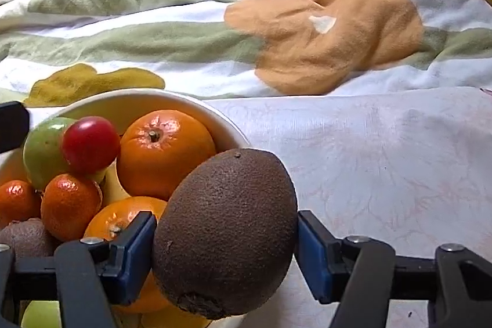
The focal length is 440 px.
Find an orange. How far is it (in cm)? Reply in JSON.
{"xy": [165, 144], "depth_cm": 23.5}
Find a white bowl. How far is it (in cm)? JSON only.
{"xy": [126, 105], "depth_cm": 28.8}
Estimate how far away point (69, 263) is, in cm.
8.6
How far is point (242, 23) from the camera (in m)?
0.608
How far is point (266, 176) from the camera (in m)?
0.133
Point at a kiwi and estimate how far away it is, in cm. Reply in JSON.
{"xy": [226, 228], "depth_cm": 11.8}
